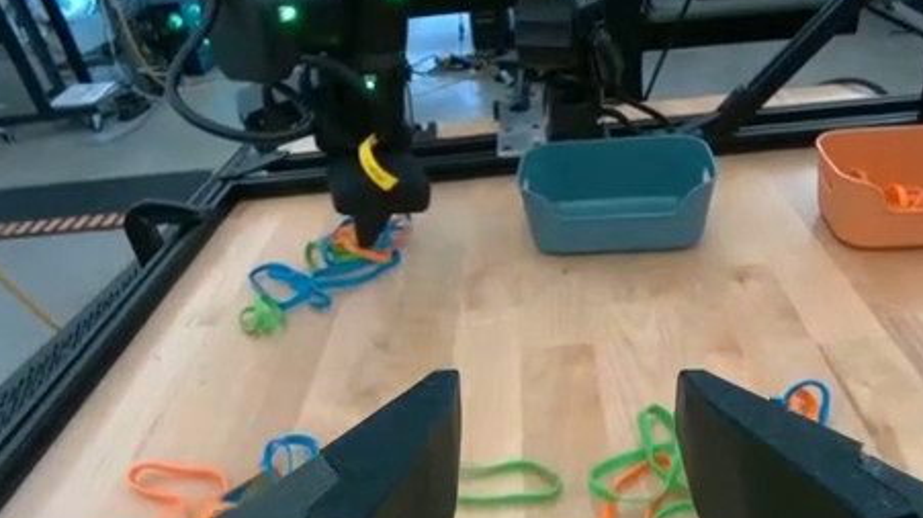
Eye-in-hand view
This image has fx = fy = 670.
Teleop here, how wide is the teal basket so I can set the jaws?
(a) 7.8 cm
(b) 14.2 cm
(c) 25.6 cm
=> b
